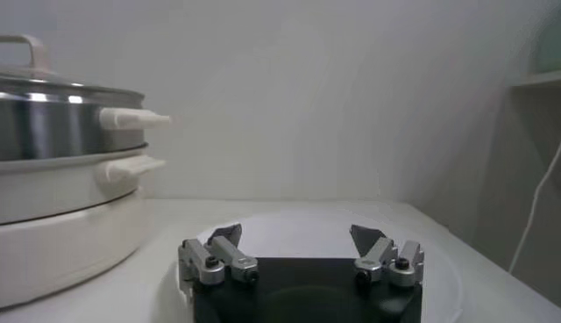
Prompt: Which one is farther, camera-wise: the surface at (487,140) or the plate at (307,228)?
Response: surface at (487,140)

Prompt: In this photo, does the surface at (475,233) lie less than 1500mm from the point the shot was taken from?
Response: Yes

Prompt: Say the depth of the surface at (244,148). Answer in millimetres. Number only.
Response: 652

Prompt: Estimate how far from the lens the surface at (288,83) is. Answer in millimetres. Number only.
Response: 626

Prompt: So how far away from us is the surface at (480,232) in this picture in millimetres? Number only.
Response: 673

